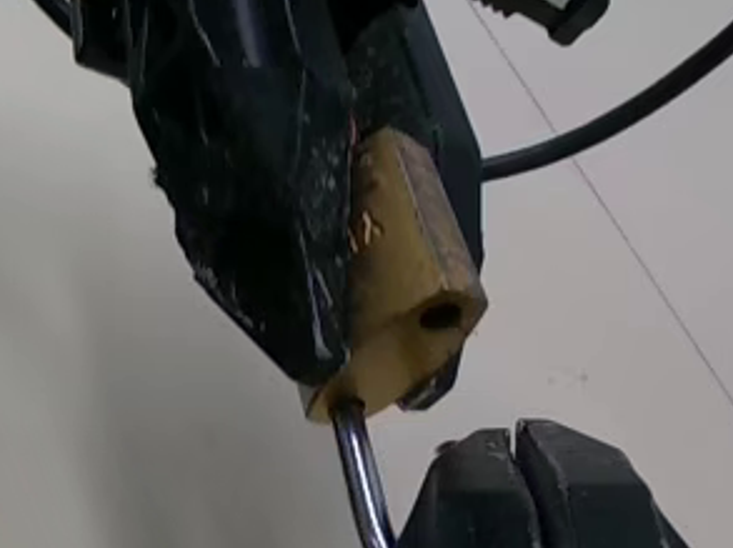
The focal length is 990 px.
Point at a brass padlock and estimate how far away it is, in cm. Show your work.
Location: (419, 304)
Opposite edges: (351, 275), (486, 304)
Apparent size = √((486 − 351)² + (304 − 275)²) = 138 px
Real size ≈ 1.4 cm
Distance from the camera = focal length × real size / apparent size = 990 × 1.4 / 138 = 10.0 cm
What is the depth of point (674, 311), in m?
0.445
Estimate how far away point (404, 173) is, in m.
0.105
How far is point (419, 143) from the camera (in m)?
0.112
